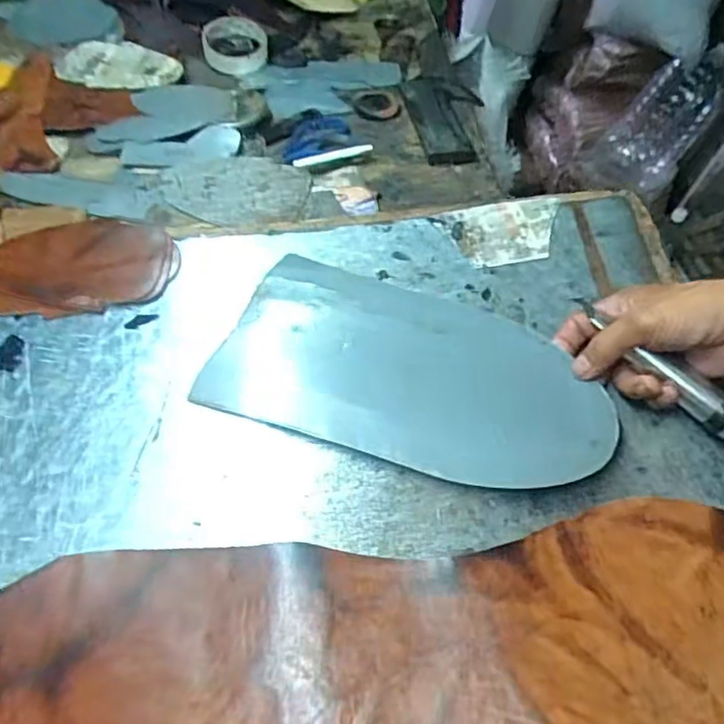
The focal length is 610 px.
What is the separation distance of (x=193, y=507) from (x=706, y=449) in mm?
363

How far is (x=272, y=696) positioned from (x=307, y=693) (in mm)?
20

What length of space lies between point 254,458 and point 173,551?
8.2 centimetres

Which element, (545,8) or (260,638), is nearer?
(260,638)

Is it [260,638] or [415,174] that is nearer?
[260,638]

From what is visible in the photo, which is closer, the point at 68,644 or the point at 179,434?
the point at 68,644

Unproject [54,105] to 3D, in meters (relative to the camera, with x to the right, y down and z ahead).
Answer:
(-0.361, -0.302, 0.719)

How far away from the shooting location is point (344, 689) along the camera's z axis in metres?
0.352

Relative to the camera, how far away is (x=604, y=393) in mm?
445

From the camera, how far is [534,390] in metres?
0.457

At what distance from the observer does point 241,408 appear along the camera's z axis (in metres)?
0.467

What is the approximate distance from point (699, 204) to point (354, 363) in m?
1.670

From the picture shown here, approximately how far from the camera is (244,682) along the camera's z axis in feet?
1.165

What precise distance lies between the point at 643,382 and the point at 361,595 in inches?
9.28

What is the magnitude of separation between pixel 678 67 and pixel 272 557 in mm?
1737

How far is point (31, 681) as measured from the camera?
356 millimetres

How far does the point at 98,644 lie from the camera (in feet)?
1.212

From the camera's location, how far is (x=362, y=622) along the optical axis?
37.5cm

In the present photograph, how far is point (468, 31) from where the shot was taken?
203.3 centimetres

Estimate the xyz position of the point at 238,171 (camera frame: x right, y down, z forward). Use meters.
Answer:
(-0.134, -0.205, 0.660)

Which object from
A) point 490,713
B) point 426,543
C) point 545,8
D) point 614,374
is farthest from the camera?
point 545,8

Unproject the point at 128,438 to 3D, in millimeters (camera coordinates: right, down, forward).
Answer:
(-174, 57, 457)

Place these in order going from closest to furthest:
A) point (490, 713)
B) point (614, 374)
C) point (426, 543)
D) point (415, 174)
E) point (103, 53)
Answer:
point (490, 713)
point (426, 543)
point (614, 374)
point (415, 174)
point (103, 53)
